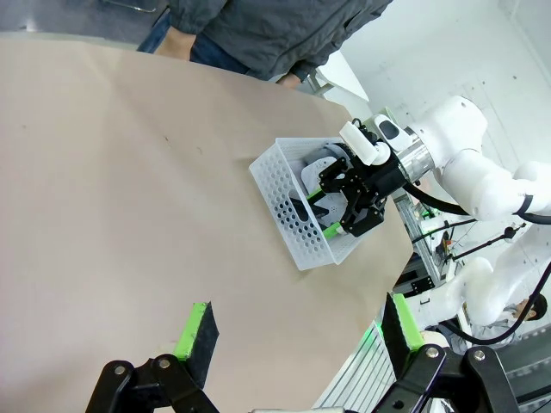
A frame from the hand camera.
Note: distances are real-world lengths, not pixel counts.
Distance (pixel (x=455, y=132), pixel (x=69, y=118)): 1.8 feet
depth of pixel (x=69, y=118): 1.0 feet
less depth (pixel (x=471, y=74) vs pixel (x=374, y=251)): Pixel (x=374, y=251)
